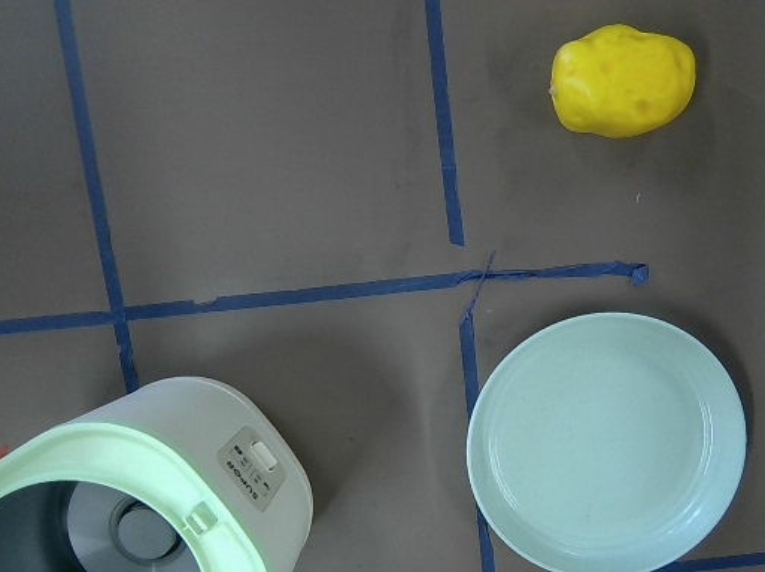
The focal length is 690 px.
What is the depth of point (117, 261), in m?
0.486
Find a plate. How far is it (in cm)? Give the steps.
Position in the image: (609, 428)
Edge pixels: (467, 446), (744, 446)
Span in the image = 744 - 467 = 277 px
Physical span: about 19.9 cm
Distance from the camera = focal length * physical span / span in the image = 690 * 19.9 / 277 = 49.6 cm
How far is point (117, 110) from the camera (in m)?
0.466
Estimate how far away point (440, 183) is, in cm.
48.0
